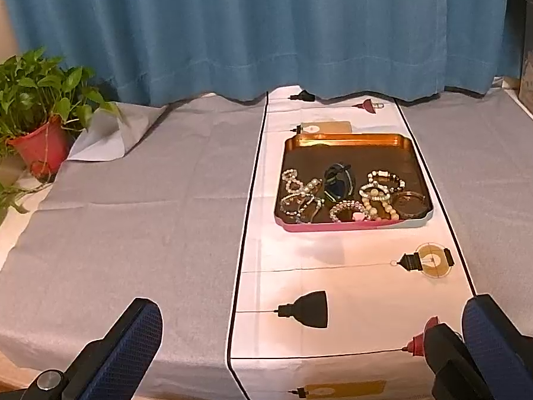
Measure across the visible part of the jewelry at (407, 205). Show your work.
Physical size ≈ 6.5 cm
Edges: (391, 205), (430, 205)
Size in pixels = 430 - 391 = 39 px
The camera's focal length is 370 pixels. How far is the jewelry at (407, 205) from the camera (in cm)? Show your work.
Distance = focal length × physical size / size in pixels = 370 × 6.5 / 39 = 61.7 cm
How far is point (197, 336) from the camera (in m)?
0.428
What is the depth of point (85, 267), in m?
0.520
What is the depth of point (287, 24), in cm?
80.5
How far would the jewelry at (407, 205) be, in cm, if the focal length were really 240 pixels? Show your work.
Distance = focal length × physical size / size in pixels = 240 × 6.5 / 39 = 40.0 cm
